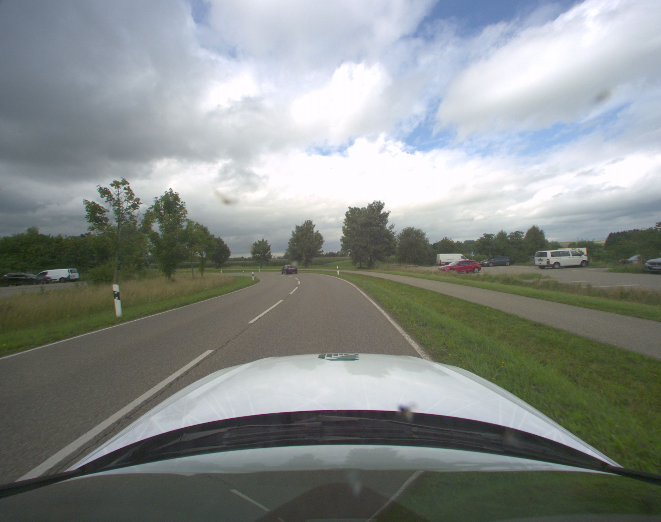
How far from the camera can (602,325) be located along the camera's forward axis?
5948 millimetres

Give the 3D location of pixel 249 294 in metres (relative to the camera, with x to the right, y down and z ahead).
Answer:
(-4.56, 1.80, 13.09)

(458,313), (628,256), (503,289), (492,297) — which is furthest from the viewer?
(628,256)

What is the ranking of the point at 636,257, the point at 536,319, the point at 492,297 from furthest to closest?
the point at 636,257 > the point at 492,297 > the point at 536,319

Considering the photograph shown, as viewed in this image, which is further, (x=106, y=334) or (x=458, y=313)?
(x=458, y=313)

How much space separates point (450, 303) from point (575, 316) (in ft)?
11.7

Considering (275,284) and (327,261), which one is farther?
(327,261)

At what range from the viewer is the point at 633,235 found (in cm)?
3930

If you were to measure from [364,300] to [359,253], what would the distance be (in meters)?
29.9

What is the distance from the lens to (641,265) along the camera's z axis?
61.7ft

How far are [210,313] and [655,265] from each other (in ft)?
90.5

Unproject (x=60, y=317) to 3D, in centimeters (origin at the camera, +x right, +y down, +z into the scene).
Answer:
(-908, 191, 819)

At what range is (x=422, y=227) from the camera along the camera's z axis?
52233 mm

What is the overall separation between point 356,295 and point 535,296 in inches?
283

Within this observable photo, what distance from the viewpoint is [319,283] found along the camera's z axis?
58.3 ft

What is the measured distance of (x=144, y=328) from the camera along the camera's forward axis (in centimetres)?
604

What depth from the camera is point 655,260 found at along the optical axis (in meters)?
17.0

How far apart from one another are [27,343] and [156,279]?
22.4 m

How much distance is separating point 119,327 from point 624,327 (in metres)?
12.1

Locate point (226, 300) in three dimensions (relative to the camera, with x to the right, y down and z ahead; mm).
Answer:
(-4832, 1789, 10965)

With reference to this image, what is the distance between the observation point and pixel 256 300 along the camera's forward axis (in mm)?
10421

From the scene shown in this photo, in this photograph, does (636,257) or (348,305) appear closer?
(348,305)

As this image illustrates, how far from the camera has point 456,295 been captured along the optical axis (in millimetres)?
11280
